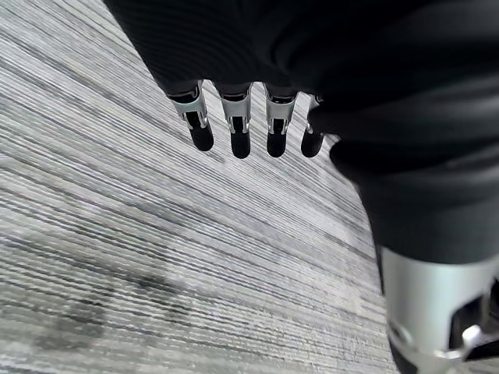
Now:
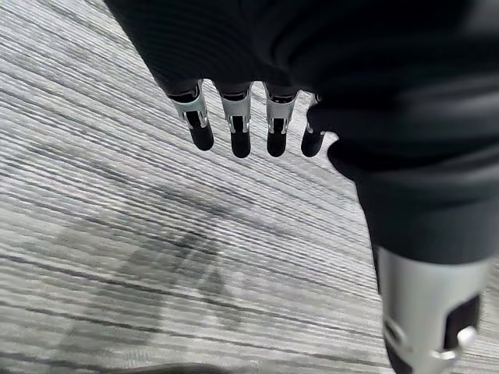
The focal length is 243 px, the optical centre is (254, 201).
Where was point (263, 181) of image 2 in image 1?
[193, 239]
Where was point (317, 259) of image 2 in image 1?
[241, 321]
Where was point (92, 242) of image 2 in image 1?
out of view
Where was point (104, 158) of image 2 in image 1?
[7, 223]
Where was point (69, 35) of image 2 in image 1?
out of view
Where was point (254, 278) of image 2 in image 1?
[167, 350]
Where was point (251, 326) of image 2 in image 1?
out of view
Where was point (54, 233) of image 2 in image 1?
out of view
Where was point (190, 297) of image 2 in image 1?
out of view
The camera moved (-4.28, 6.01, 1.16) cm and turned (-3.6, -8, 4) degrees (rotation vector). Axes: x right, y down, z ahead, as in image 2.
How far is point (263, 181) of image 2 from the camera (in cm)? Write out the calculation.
Same point in image 1: (193, 239)
Lens distortion: small
With the camera's turn undone = (193, 239) rotated by (3.6, 8, -4) degrees = (231, 226)
Parallax in y = 226 - 181 = 45 px
Pixels from centre = 226 - 201 = 25 px
Depth = (focal length * move down - pixels from centre * move ahead) / parallax = (243 * 6.01 - 25 * 1.16) / 45 = (1460.43 - 29) / 45 = 1431.43 / 45 = 31.8 cm
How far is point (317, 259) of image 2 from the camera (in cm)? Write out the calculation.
Same point in image 1: (241, 321)
Lens distortion: small
With the camera's turn undone = (241, 321) rotated by (3.6, 8, -4) degrees = (283, 302)
Parallax in y = 302 - 259 = 43 px
Pixels from centre = 302 - 201 = 101 px
Depth = (focal length * move down - pixels from centre * move ahead) / parallax = (243 * 6.01 - 101 * 1.16) / 43 = (1460.43 - 117.16) / 43 = 1343.27 / 43 = 31.2 cm
